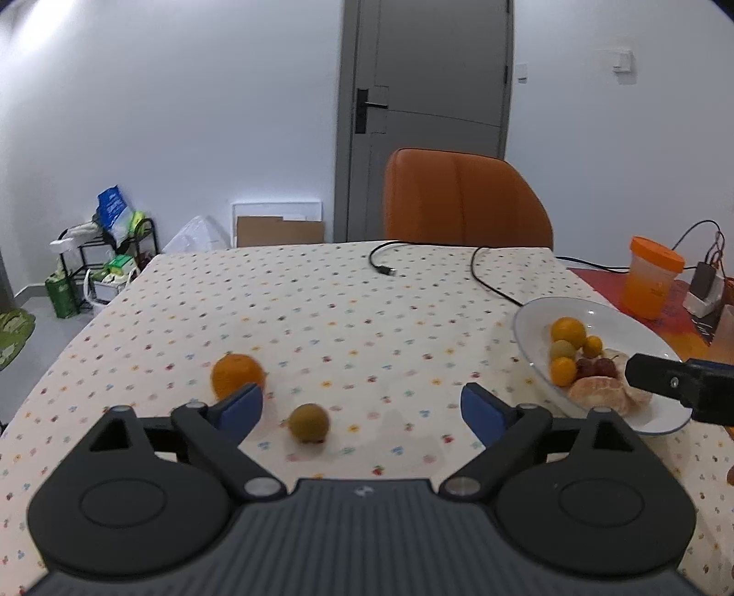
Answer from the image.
What is the distance between the camera and the surface at (x=435, y=451)?
Somewhere near 8.4 inches.
What distance is there between the surface at (x=329, y=521) and the surface at (x=336, y=443)?
The distance is about 6.9 inches.
How far is it from the surface at (x=506, y=52) over to the surface at (x=435, y=451)?
They're about 76.5 inches apart.
I need the actual distance from the surface at (x=336, y=254) to the surface at (x=196, y=340), not the on-screen one.
That's roughly 10.2 inches.
